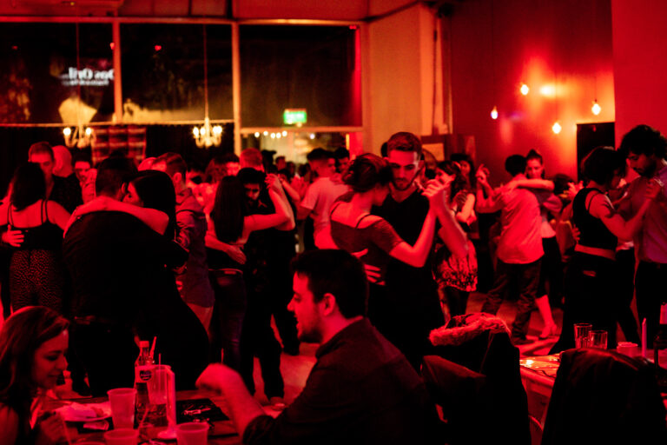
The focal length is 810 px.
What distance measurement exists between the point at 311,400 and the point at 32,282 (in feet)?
12.6

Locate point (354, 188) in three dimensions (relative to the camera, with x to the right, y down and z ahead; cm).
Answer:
(10, -16, 386)

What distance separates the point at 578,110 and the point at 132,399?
8.02 m

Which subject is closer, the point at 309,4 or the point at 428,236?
the point at 428,236

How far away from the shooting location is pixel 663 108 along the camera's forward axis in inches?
257

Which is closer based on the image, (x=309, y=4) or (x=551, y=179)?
(x=551, y=179)

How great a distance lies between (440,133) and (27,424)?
10296 millimetres

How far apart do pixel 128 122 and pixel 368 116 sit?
3.89 m

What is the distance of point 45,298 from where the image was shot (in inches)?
215

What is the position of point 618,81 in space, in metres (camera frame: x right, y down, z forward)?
(2.44, -1.21, 6.93)

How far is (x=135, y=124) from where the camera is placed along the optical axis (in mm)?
12445

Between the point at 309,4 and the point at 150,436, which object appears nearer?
the point at 150,436

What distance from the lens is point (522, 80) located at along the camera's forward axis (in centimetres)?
1055

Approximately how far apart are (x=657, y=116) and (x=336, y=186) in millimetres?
2740

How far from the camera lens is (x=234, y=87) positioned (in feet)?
42.1

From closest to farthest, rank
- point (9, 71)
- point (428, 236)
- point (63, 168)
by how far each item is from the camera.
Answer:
point (428, 236) → point (63, 168) → point (9, 71)

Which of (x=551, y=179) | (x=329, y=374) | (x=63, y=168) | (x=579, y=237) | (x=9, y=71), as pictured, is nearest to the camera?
(x=329, y=374)

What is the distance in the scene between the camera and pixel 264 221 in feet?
17.9

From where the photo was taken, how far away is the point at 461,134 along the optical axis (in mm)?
11820

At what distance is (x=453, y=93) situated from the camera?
39.7 feet

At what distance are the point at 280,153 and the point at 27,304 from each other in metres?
7.92

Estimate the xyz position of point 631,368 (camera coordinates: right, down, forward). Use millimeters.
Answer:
(798, 389, 2170)

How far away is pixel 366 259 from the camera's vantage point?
3.81 metres
